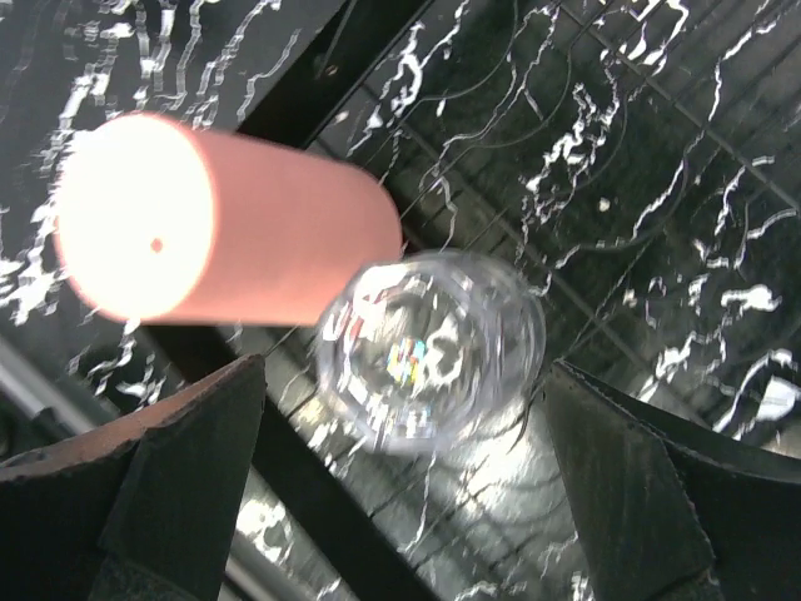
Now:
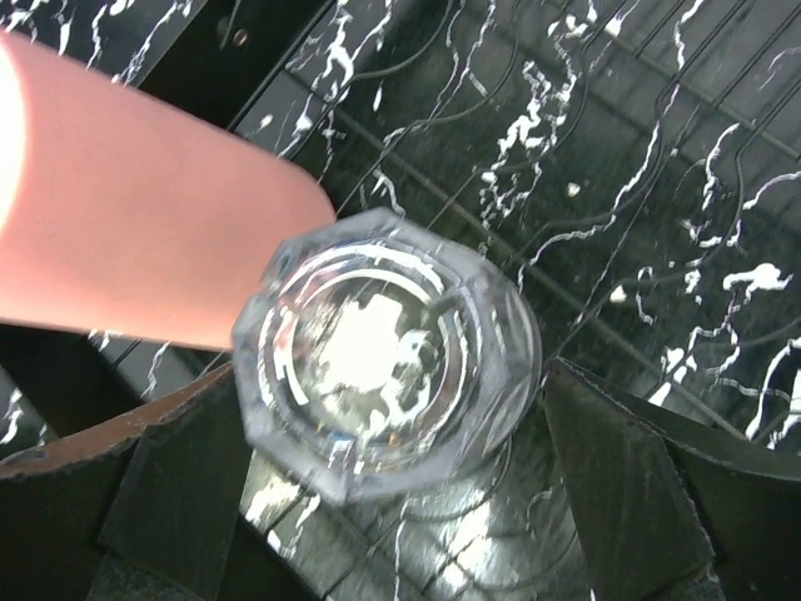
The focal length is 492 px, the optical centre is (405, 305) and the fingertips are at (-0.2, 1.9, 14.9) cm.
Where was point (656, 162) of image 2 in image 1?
[680, 188]
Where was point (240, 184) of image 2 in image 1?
[331, 208]
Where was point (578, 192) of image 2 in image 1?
[608, 208]
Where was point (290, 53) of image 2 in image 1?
[370, 70]
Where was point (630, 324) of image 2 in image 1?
[636, 327]
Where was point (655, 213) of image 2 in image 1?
[672, 233]
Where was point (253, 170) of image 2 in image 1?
[337, 192]
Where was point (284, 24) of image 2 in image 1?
[368, 51]
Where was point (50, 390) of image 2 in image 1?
[182, 346]
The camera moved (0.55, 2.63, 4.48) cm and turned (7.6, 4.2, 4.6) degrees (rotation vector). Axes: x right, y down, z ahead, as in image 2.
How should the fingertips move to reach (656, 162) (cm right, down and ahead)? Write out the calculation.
Match in image 1: (680, 188)
Lens distortion: small
With the camera's turn undone = (680, 188) rotated by (-7.6, -4.2, -4.6) degrees = (622, 239)
Parallax in y = 239 - 162 = 77 px
Pixels from centre = 239 - 305 = -66 px
Depth = (focal length * move down - pixels from centre * move ahead) / parallax = (492 * 2.63 - (-66) * 4.48) / 77 = (1293.96 - (-295.68)) / 77 = 1589.64 / 77 = 20.6 cm
Right of the camera = (x - centre x) * depth / focal length = (656 - 405) * 20.6 / 492 = 10.5 cm
Down from the camera = (y - centre y) * depth / focal length = (162 - 305) * 20.6 / 492 = -6.0 cm
Offset = (right, down, depth) - fingertips = (10.5, -6.0, 20.6) - (-0.2, 1.9, 14.9) = (10.7, -7.9, 5.7) cm
Would closing now pinch that exact spot? no
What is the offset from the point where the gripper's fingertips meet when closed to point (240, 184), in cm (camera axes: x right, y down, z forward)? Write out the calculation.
Match in image 1: (331, 208)
Lens distortion: small
With the camera's turn undone = (331, 208) rotated by (-7.6, -4.2, -4.6) degrees = (290, 281)
Parallax in y = 281 - 184 = 97 px
Pixels from centre = 281 - 305 = -24 px
Depth = (focal length * move down - pixels from centre * move ahead) / parallax = (492 * 2.63 - (-24) * 4.48) / 97 = (1293.96 - (-107.52)) / 97 = 1401.48 / 97 = 14.4 cm
Right of the camera = (x - centre x) * depth / focal length = (240 - 405) * 14.4 / 492 = -4.8 cm
Down from the camera = (y - centre y) * depth / focal length = (184 - 305) * 14.4 / 492 = -3.5 cm
Offset = (right, down, depth) - fingertips = (-4.8, -3.5, 14.4) - (-0.2, 1.9, 14.9) = (-4.6, -5.4, -0.5) cm
Would closing now pinch that exact spot? no
